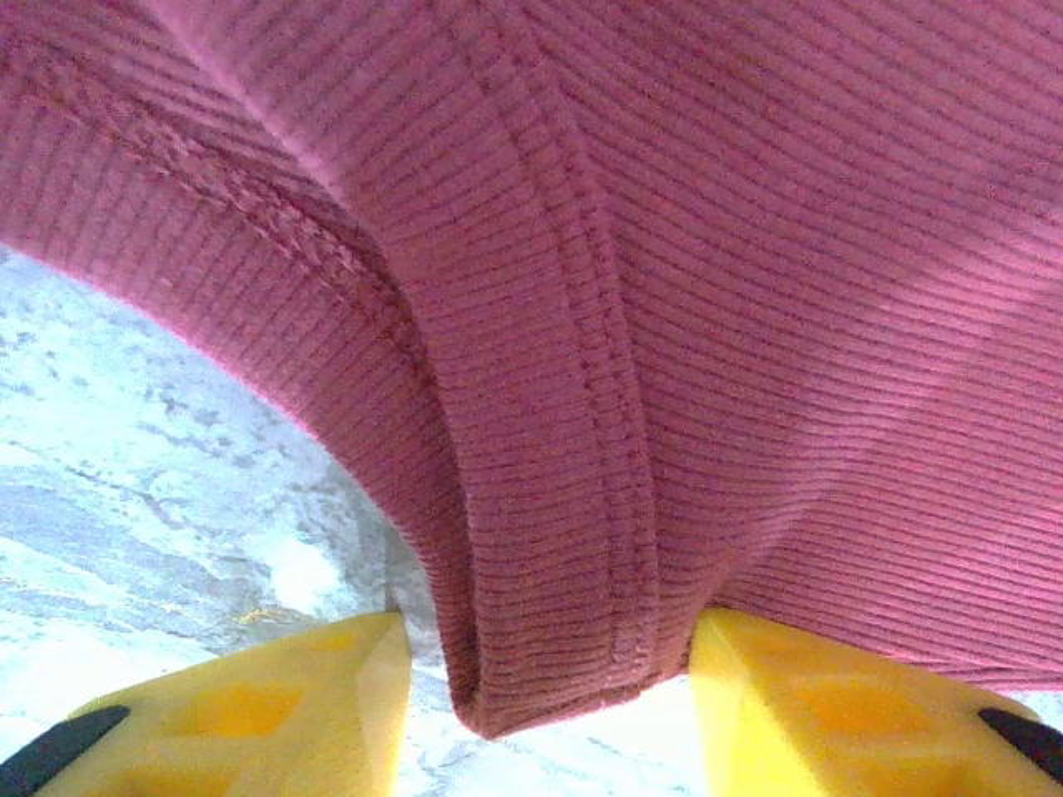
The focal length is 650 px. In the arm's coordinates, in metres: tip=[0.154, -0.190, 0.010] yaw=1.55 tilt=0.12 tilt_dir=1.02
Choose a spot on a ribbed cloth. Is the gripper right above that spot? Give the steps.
Ribbed cloth: pixel (661, 303)
Going straight down, the gripper lands at: (548, 644)
Offset right in the picture ≈ 0.011 m
Offset up in the picture ≈ 0.051 m
Picture right, in the arm's axes = (cos(yaw), sin(yaw)) = (cos(1.55), sin(1.55)) = (0.021, 1.000)
Picture up, in the arm's axes = (-sin(yaw), cos(yaw)) = (-1.000, 0.021)
Move = offset right × picture right + offset up × picture up = 0.011 × (0.021, 1.000) + 0.051 × (-1.000, 0.021) = (-0.051, 0.012) m
Target = tip + move = (0.154, -0.190) + (-0.051, 0.012) = (0.103, -0.178) m
Distance to move = √((-0.051)² + 0.012²) = 0.052 m
Lined up (within 0.02 m)? 0.052 ≥ 0.02, so no
